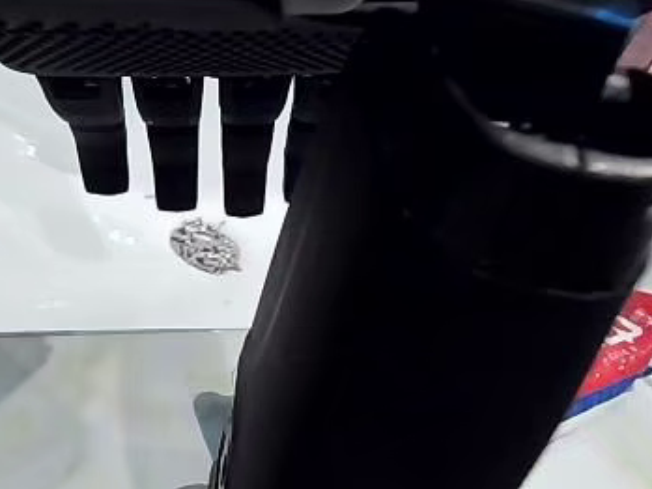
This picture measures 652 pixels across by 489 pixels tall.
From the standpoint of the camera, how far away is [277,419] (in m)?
0.063

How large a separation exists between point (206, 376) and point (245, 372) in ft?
0.323

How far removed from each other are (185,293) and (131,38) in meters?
0.346

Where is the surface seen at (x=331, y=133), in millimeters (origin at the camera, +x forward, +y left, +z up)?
(57, 0, 11)

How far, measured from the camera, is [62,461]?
0.424 feet

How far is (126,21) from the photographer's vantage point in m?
0.060

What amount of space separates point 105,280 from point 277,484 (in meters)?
0.341

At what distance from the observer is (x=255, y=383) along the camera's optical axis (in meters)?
0.068

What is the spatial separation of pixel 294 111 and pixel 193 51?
43 millimetres

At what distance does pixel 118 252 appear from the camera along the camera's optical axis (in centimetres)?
40.2

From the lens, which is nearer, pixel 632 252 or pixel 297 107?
pixel 632 252

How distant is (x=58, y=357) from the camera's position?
0.152 meters

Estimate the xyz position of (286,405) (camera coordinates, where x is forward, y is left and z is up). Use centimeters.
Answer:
(6.2, 0.5, -1.8)

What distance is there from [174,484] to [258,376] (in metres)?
0.087

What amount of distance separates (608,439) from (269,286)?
0.191 meters

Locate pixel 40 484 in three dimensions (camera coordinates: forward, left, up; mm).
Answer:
(123, 66, -55)

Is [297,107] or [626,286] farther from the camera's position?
[297,107]

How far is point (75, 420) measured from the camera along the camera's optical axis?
5.47 inches

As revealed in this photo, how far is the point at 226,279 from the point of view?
16.89 inches

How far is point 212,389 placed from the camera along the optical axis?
16.3 centimetres
